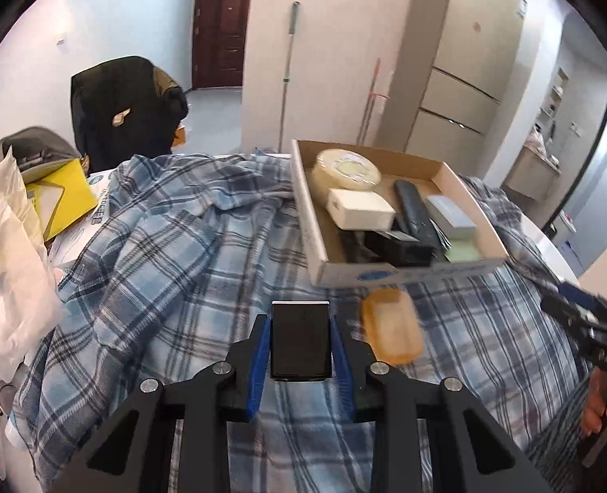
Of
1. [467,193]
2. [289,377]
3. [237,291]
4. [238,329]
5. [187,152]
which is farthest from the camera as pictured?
[187,152]

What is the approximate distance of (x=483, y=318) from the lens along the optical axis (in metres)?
0.20

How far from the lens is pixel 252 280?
0.607 ft

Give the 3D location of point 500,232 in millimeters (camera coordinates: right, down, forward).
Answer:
(296, -24, 283)

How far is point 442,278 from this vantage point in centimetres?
22.5

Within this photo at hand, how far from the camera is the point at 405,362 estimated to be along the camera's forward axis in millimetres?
155

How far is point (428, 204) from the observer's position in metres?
0.29

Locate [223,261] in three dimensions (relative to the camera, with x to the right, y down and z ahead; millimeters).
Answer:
(-70, 13, 209)

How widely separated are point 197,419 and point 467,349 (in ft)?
0.76

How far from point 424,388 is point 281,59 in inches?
64.52

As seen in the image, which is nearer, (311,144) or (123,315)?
(123,315)

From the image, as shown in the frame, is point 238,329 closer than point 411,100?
Yes

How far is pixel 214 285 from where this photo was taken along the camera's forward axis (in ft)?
0.63

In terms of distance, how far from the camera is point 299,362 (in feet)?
0.32

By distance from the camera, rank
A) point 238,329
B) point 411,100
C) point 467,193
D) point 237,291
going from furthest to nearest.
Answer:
point 411,100 → point 467,193 → point 237,291 → point 238,329

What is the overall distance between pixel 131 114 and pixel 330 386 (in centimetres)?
134.5

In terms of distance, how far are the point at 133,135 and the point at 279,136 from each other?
96.2 centimetres

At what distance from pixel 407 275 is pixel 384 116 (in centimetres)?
161.8

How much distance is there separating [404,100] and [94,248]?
60.82 inches

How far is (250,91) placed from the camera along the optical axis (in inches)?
52.39

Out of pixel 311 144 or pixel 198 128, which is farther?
pixel 198 128

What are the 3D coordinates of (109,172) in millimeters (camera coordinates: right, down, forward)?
(-265, -105, 250)

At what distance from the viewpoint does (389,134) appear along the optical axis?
1.41m
